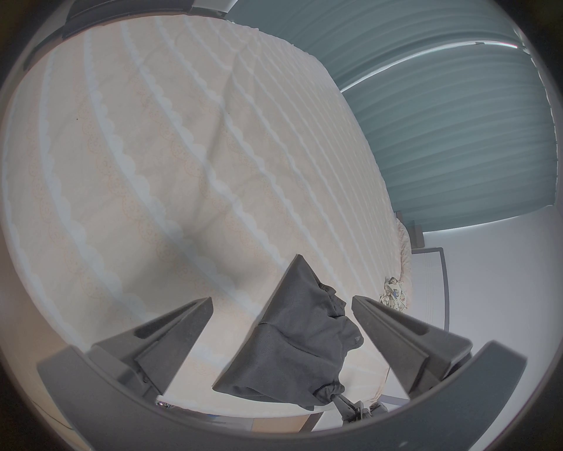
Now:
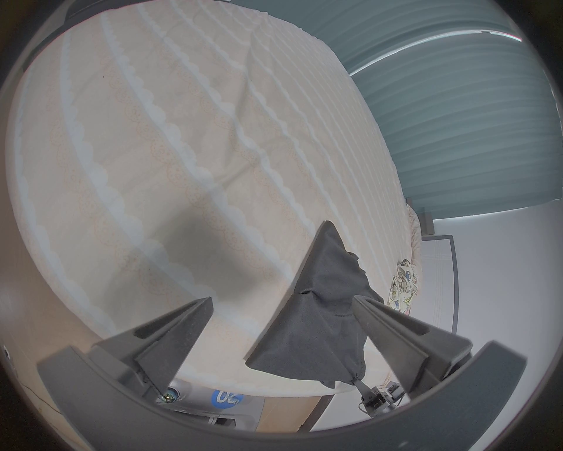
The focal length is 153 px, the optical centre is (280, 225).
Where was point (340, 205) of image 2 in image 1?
[320, 237]
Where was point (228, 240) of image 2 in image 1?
[199, 289]
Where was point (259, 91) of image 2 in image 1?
[236, 124]
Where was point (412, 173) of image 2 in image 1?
[402, 187]
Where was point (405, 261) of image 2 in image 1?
[393, 279]
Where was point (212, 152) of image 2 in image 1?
[181, 203]
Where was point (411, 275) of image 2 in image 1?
[399, 293]
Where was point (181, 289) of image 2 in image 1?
hidden
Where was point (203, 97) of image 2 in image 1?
[174, 140]
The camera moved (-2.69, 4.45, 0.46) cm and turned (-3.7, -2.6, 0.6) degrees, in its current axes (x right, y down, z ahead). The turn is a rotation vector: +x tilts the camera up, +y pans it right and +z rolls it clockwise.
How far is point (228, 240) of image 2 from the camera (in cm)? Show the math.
Same point in image 1: (199, 289)
Lens distortion: too large to triangulate
Depth ~ 14.5 cm
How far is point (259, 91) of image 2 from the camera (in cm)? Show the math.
Same point in image 1: (236, 124)
Lens distortion: too large to triangulate
Depth ~ 19.0 cm
